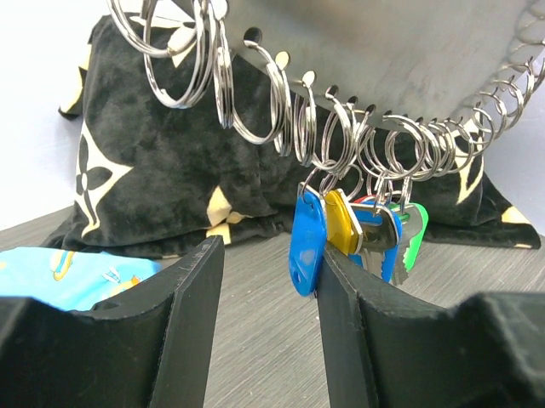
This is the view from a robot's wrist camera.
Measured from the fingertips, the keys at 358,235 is 44 mm away.
